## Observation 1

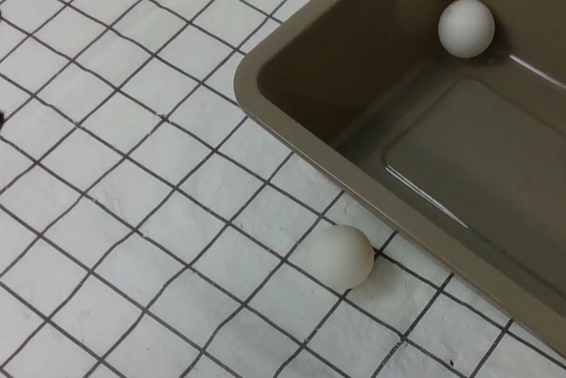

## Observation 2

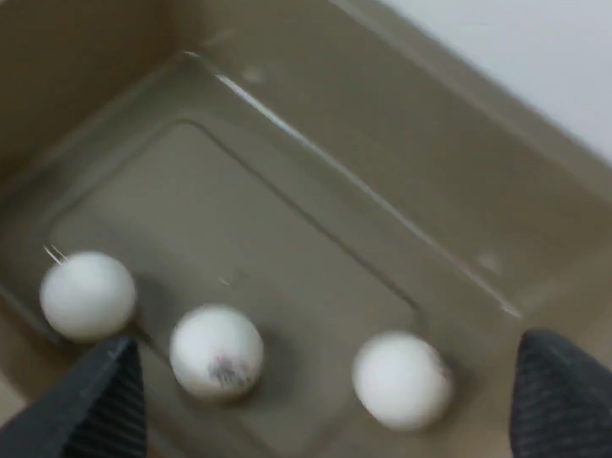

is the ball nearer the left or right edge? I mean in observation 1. Right
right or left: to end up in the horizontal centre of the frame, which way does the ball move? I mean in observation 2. Left
